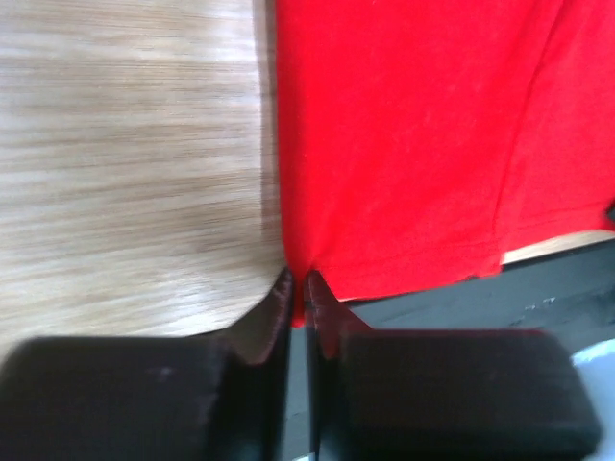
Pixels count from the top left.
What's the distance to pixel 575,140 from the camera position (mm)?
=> 176 mm.
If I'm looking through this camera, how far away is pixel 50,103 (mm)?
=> 94 mm.
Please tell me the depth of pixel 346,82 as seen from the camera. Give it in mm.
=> 123 mm.
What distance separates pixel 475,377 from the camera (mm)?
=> 32 mm.
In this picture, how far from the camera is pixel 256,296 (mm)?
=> 152 mm.
